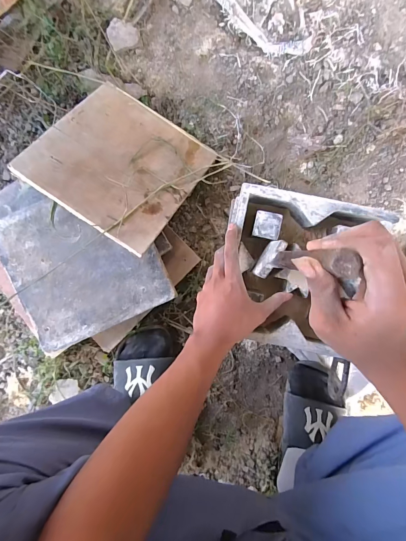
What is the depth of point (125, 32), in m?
0.56
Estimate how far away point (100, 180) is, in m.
0.51
